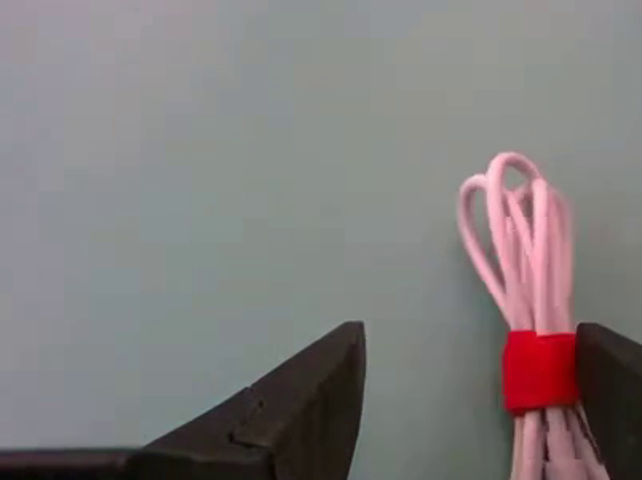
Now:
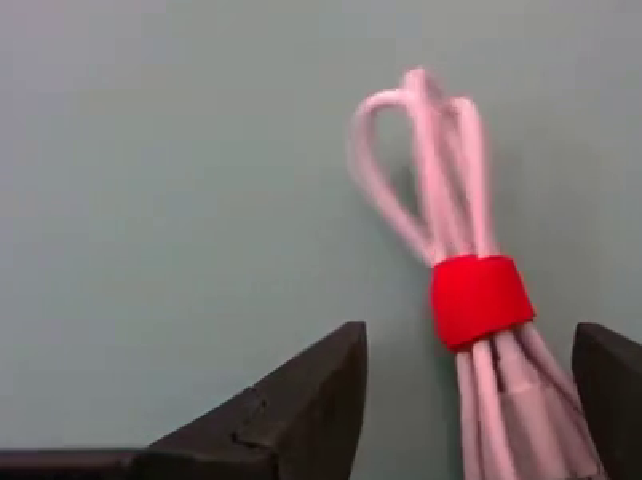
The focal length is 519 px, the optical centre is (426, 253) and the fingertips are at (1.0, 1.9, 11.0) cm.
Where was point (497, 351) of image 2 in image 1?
[547, 423]
